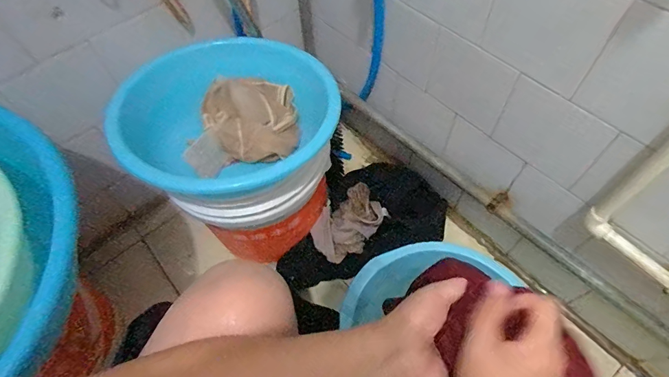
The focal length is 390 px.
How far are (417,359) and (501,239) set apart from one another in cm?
65.5

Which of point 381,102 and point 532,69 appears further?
point 381,102

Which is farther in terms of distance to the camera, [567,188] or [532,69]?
[567,188]

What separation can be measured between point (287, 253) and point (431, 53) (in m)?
0.505

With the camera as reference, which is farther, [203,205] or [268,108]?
[268,108]

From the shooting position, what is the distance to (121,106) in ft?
2.045

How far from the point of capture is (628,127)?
499 millimetres

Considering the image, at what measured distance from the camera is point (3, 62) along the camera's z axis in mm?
595

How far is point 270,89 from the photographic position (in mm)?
727

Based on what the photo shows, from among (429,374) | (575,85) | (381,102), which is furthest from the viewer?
(381,102)

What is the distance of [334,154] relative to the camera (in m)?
1.050

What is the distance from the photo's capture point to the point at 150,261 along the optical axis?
1006 millimetres

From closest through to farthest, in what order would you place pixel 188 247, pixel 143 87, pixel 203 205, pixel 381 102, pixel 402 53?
pixel 203 205 → pixel 143 87 → pixel 402 53 → pixel 381 102 → pixel 188 247

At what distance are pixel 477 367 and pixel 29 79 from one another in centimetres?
75.6

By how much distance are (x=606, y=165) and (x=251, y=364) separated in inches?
21.13

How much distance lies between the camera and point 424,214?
0.908 meters

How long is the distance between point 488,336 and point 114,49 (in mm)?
733

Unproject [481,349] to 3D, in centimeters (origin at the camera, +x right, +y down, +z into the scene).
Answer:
(11.6, 12.6, 30.7)

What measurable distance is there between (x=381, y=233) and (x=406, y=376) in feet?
1.925

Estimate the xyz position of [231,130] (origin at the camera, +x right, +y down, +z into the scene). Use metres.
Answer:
(-0.167, -0.094, 0.633)

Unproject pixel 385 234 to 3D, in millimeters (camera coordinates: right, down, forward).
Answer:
(119, 106, 903)

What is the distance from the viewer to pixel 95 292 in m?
0.957

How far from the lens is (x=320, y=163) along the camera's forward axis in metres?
0.649
